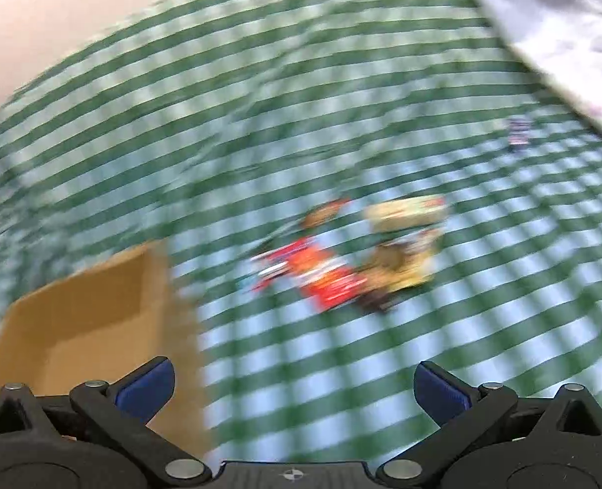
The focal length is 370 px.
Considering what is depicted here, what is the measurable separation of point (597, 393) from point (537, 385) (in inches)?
2.75

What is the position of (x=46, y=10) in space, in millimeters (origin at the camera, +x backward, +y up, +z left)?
(-574, 565, 582)

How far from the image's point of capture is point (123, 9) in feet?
2.054

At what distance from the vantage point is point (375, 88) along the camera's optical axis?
24.92 inches

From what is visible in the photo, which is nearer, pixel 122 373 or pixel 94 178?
pixel 122 373

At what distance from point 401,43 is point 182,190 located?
499 millimetres

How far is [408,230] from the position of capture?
0.512m

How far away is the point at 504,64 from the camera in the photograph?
673 mm

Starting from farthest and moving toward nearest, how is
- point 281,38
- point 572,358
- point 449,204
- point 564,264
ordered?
point 281,38, point 449,204, point 564,264, point 572,358

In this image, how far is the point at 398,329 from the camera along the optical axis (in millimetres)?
387

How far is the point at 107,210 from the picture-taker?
26.89 inches

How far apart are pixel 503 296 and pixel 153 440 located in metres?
0.408

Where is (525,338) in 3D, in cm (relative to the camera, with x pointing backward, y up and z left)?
(-32.4, -9.3, -23.4)

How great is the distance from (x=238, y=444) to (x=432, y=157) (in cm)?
56.1

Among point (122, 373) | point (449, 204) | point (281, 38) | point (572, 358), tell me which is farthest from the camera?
point (281, 38)

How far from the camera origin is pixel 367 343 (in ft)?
1.269

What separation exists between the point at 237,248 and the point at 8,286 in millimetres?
442

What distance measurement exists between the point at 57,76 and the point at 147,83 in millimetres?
213

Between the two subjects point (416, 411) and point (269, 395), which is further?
point (269, 395)

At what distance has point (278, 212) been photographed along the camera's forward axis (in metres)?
0.607

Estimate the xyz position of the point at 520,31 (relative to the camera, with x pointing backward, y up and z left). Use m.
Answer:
(-0.619, 0.488, -0.489)

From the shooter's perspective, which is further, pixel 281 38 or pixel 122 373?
pixel 281 38

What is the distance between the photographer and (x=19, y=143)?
24.00 inches
